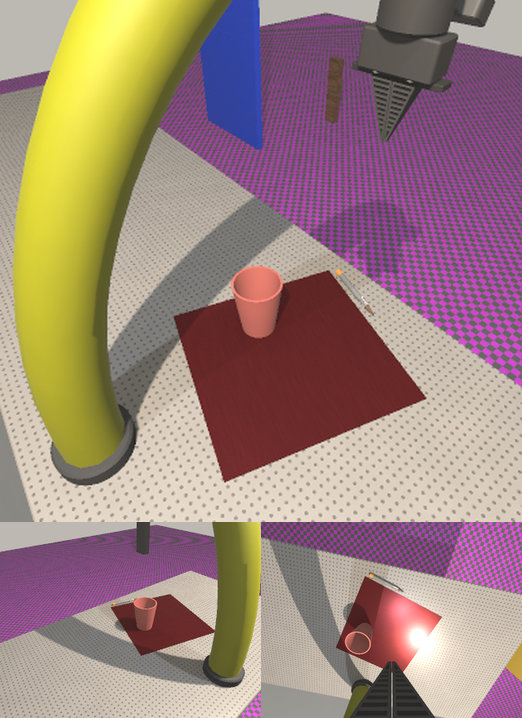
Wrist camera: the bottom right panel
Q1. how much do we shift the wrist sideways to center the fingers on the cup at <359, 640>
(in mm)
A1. 96 millimeters left or so.

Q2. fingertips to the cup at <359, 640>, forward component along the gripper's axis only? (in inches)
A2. Looks like 10.1 inches.

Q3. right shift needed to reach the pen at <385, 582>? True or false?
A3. false

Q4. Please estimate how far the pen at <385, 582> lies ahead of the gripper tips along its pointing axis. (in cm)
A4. 27.0 centimeters in the pointing direction.

